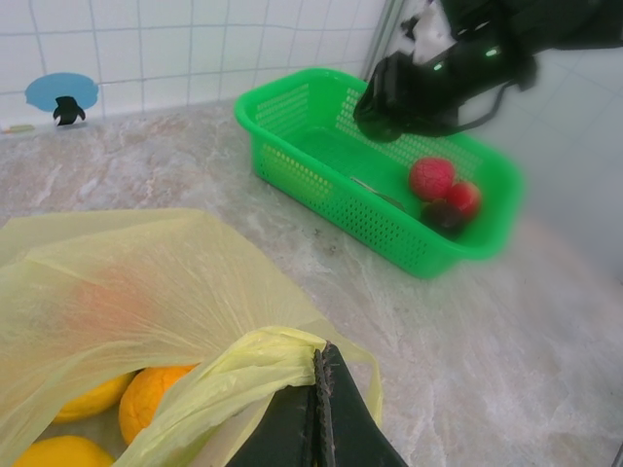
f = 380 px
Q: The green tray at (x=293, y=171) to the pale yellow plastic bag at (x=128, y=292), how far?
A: The straight-line distance between the green tray at (x=293, y=171) and the pale yellow plastic bag at (x=128, y=292) is 10.9 inches.
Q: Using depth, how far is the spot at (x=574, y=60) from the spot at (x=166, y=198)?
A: A string stretched from the spot at (x=574, y=60) to the spot at (x=166, y=198) would measure 26.2 inches.
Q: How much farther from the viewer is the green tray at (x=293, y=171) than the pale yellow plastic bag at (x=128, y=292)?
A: Relative to the pale yellow plastic bag at (x=128, y=292), the green tray at (x=293, y=171) is further back by 9.0 inches.
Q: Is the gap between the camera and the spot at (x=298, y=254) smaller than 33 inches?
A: Yes.
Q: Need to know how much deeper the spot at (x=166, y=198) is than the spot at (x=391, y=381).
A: Taking the spot at (x=391, y=381) as the reference, the spot at (x=166, y=198) is farther away by 3.9 inches.
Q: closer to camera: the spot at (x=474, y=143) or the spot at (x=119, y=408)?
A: Between the spot at (x=474, y=143) and the spot at (x=119, y=408), the one more in the foreground is the spot at (x=119, y=408).
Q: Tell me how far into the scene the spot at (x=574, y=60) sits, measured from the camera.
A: The spot at (x=574, y=60) appears at a camera distance of 24.0 inches.
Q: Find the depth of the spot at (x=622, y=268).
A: The distance between the camera and the spot at (x=622, y=268) comes out to 25.6 inches.
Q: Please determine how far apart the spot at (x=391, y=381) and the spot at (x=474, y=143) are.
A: Straight-line distance, the spot at (x=391, y=381) to the spot at (x=474, y=143): 15.1 inches.
